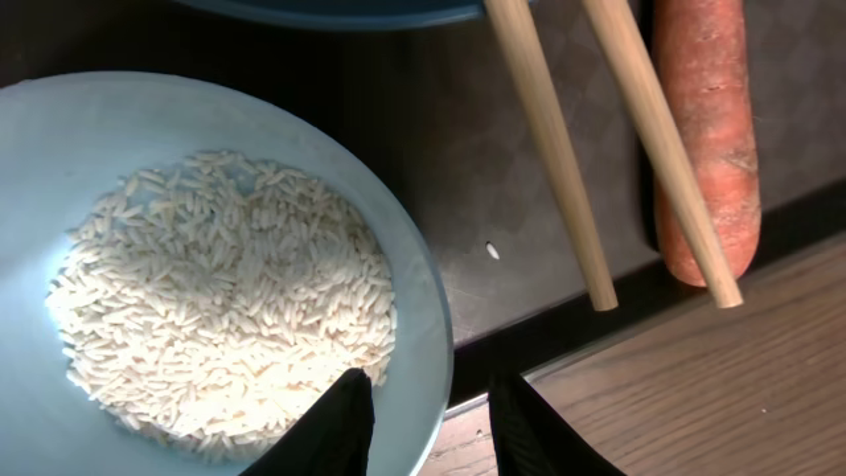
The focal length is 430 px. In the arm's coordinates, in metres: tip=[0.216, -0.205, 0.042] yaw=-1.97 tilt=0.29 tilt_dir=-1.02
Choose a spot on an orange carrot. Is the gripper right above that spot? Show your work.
Orange carrot: pixel (701, 35)
Spot straight below the gripper: (404, 330)
Error right in the image: about 0.082 m
Error up in the image: about 0.083 m
Image right, in the arm's axes = (cos(yaw), sin(yaw)) = (cos(-1.97), sin(-1.97)) = (-0.389, -0.921)
Image up, in the arm's axes = (-sin(yaw), cos(yaw)) = (0.921, -0.389)
Move = error right * image right + error up * image up = 0.082 * (-0.389, -0.921) + 0.083 * (0.921, -0.389) = (0.045, -0.108) m
Goal = tip + move = (0.216, -0.205) + (0.045, -0.108) = (0.261, -0.313) m
Distance to move = sqrt(0.045^2 + (-0.108)^2) = 0.117 m
Lined up (within 0.02 m)? 0.117 >= 0.02, so no
